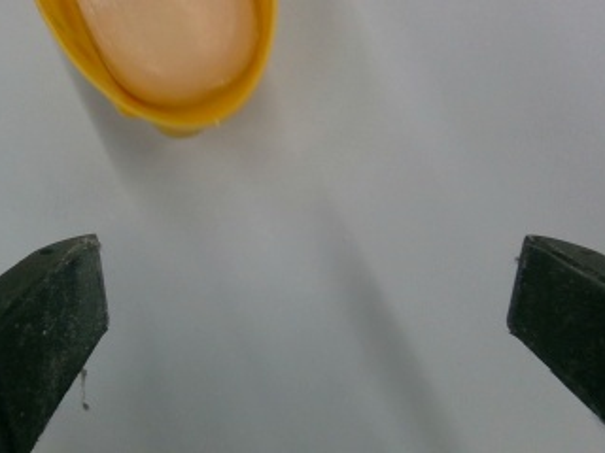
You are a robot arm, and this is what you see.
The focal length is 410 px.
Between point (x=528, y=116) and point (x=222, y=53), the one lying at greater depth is point (x=528, y=116).
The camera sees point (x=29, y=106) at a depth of 17.2 cm.
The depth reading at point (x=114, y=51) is 12.8 cm.
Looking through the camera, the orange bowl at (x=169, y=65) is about 12.9 cm away.
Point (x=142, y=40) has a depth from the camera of 12.7 cm.
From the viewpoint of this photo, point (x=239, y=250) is 16.8 cm away.
